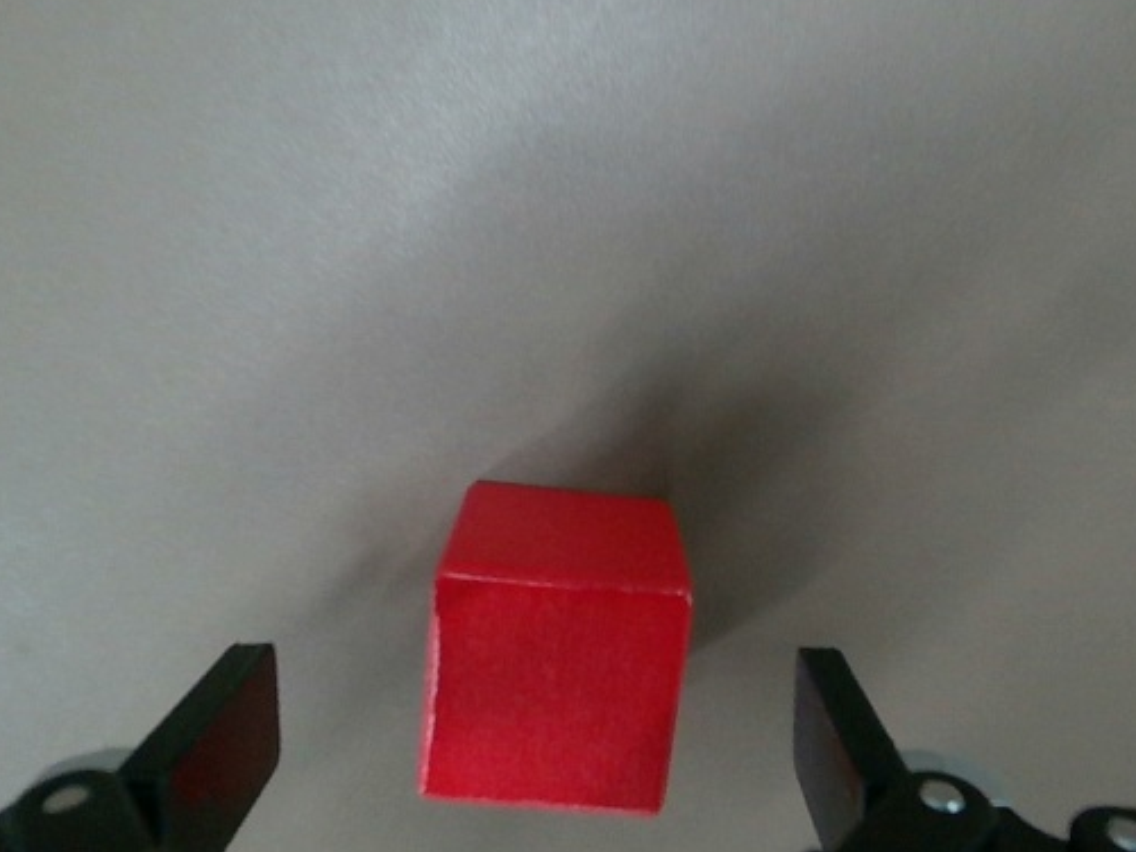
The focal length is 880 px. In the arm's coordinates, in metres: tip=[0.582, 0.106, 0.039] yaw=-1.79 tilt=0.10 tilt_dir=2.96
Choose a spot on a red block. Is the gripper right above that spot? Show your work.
Red block: at (554, 649)
Going straight down, the gripper lands at: (539, 668)
Error right in the image: about 0.004 m
Error up in the image: about 0.011 m
Image right, in the arm's axes = (cos(yaw), sin(yaw)) = (cos(-1.79), sin(-1.79)) = (-0.217, -0.976)
Image up, in the arm's axes = (-sin(yaw), cos(yaw)) = (0.976, -0.217)
Move = error right * image right + error up * image up = 0.004 * (-0.217, -0.976) + 0.011 * (0.976, -0.217) = (0.010, -0.006) m
Target = tip + move = (0.582, 0.106) + (0.010, -0.006) = (0.592, 0.100) m
Length of the move = sqrt(0.010^2 + (-0.006)^2) = 0.012 m
Lined up (within 0.02 m)? 0.012 < 0.02, so yes
